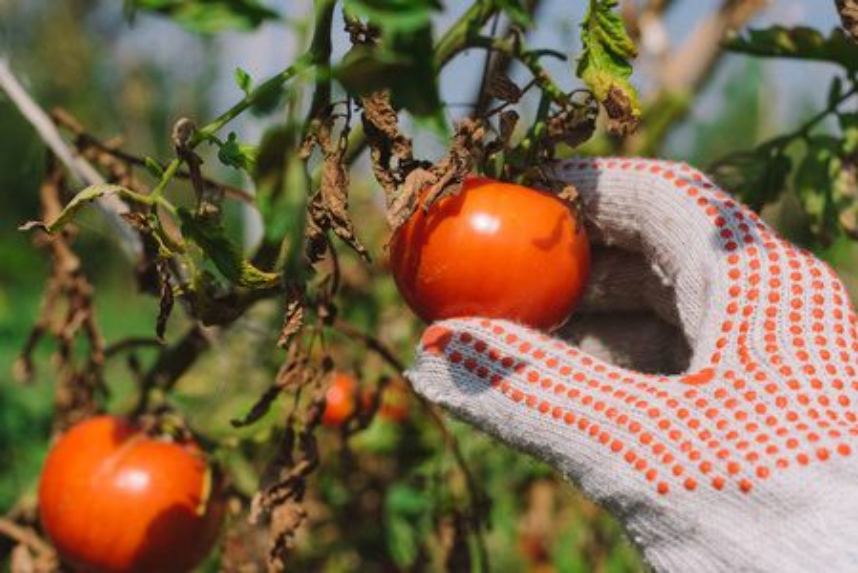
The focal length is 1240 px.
Q: Estimate how far the green leaf at (73,209) lies from the ripe tomato in hand at (493,256) in the physical scene.
[a] 8 cm
[b] 3 cm
[c] 5 cm
[d] 15 cm
A: d
Q: depth from camera for the ripe tomato in hand at (493,256)
[a] 26 cm
[b] 44 cm
A: b
Q: Range to the green leaf at (73,209)?
[a] 15 cm
[b] 41 cm
[c] 25 cm
[d] 70 cm
A: b
Q: The point at (549,220) or the point at (828,224): which one is farther away from the camera?
[a] the point at (549,220)
[b] the point at (828,224)
A: b
Q: Could you estimate how far the point at (744,258) is from the camera?
[a] 47 cm
[b] 82 cm
[c] 143 cm
A: a
